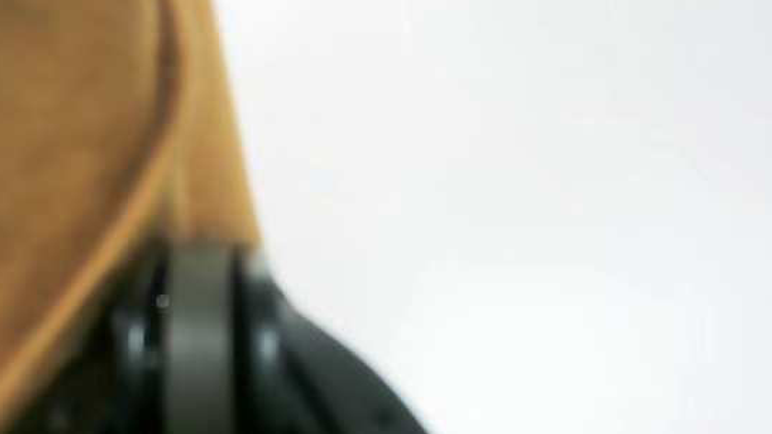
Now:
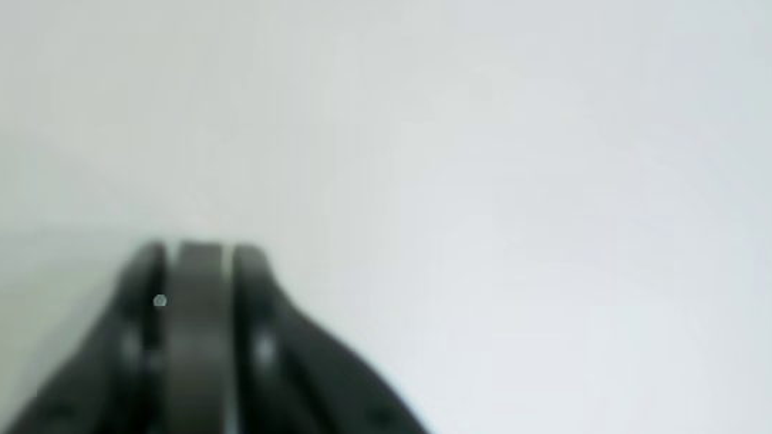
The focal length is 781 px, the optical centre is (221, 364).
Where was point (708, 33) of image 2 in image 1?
out of view
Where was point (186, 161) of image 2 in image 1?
out of view
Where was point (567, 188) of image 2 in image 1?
out of view
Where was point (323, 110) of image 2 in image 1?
out of view
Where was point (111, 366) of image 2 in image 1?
on the gripper
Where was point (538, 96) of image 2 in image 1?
out of view
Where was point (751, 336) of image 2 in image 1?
out of view
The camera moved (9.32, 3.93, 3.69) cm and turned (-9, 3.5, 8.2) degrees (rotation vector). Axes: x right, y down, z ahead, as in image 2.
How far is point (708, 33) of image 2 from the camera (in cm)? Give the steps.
Match in image 1: out of view, so can't triangulate
Depth: about 13.0 cm
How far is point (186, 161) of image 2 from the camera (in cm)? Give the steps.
Match in image 1: out of view, so can't triangulate
Depth: about 11.3 cm
